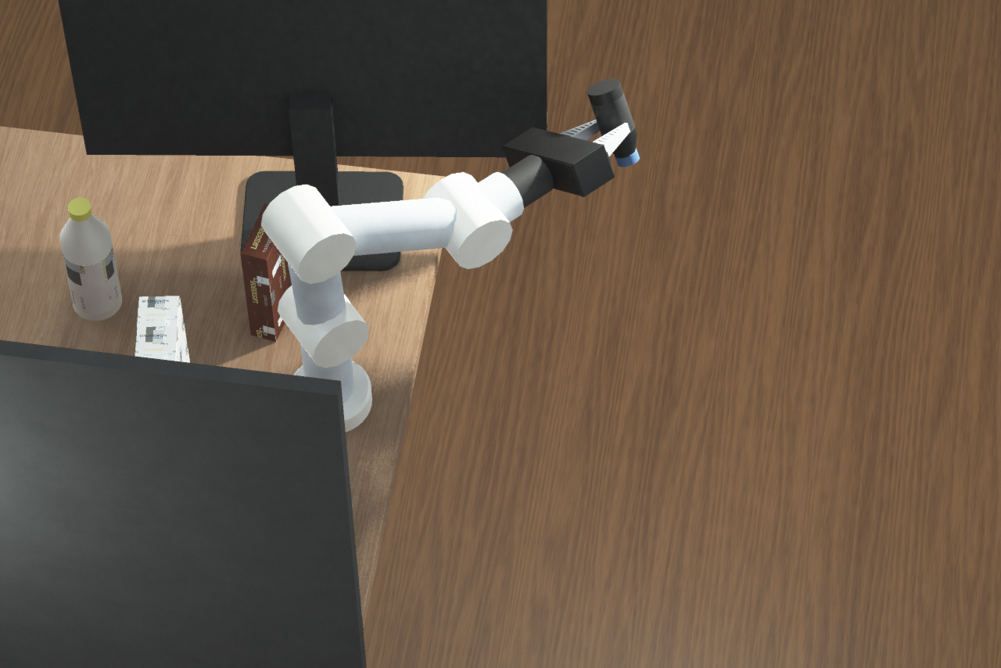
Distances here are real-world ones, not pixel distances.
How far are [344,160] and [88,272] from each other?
1448mm

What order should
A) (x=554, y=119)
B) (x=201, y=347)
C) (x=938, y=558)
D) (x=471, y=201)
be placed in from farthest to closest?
1. (x=554, y=119)
2. (x=938, y=558)
3. (x=201, y=347)
4. (x=471, y=201)

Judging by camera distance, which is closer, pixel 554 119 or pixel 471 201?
pixel 471 201

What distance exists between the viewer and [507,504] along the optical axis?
16.898 feet

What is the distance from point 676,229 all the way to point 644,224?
0.186 feet

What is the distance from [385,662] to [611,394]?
2.074 ft

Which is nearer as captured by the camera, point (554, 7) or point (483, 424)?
point (483, 424)

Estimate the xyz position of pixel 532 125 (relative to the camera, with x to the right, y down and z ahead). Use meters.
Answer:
(0.043, -0.277, 4.174)

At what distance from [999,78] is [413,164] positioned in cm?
107.2

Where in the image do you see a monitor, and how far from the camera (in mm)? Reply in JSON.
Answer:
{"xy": [308, 85], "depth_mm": 4116}

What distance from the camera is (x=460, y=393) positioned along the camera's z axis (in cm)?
528.1

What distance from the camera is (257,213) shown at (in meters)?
4.357

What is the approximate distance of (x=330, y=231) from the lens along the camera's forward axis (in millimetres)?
3828

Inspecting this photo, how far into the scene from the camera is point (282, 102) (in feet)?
13.595

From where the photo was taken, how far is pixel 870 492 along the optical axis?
16.921 feet

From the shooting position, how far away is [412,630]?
16.448 feet

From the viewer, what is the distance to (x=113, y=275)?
13.831 ft

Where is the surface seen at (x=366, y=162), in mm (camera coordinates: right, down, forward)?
(-238, -304, 5577)

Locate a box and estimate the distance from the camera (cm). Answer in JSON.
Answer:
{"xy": [263, 281], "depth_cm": 413.4}
